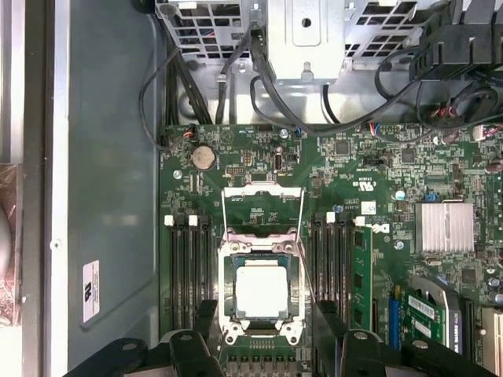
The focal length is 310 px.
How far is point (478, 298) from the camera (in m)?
0.270
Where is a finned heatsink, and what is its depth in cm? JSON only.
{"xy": [445, 228], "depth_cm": 26.0}
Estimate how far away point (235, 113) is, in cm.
29.2
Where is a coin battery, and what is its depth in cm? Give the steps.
Position in the image: (204, 157)
Opposite edges: (203, 144), (203, 170)
Size in the image = 170 − 144 = 26 px
True size ≈ 2.3 cm
Depth = focal length × true size / size in the image = 310 × 2.3 / 26 = 27.4 cm
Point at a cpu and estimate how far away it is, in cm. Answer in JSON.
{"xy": [261, 290], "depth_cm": 26.6}
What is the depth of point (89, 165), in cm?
16.1
